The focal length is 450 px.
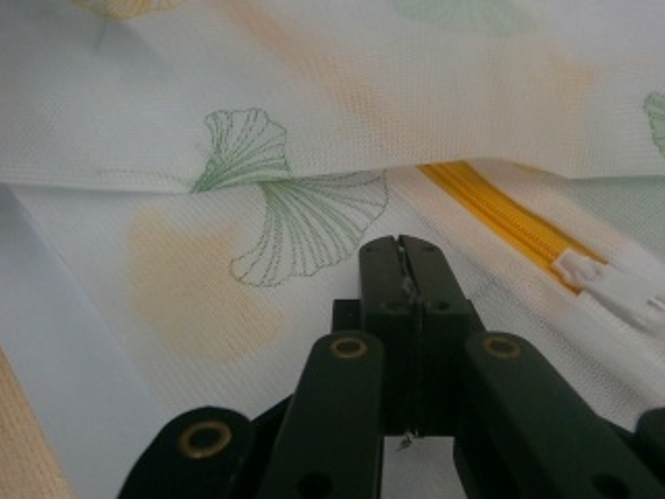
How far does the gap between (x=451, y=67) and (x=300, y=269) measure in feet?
0.249

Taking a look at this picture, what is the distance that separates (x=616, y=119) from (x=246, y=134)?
0.341 feet

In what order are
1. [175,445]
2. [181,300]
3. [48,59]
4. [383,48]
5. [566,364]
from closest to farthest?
[175,445]
[566,364]
[181,300]
[383,48]
[48,59]

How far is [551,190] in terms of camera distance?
0.113m

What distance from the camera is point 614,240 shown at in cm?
10.5

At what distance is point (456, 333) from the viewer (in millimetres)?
74

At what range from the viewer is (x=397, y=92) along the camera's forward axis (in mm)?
133

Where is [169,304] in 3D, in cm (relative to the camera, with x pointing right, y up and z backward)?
(-4.2, -1.4, -11.9)

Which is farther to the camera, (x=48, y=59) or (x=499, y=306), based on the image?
(x=48, y=59)

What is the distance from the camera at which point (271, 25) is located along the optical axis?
15.1 centimetres

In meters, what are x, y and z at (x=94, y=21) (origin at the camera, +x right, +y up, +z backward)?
(-0.084, 0.080, -0.163)

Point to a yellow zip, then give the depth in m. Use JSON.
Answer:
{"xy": [508, 213], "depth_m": 0.112}

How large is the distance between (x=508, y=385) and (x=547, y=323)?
4.8 cm

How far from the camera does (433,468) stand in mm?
82

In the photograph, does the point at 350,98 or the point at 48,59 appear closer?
the point at 350,98

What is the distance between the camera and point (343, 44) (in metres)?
0.143

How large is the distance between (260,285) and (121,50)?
0.101 m

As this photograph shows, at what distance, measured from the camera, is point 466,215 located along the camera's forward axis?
114mm
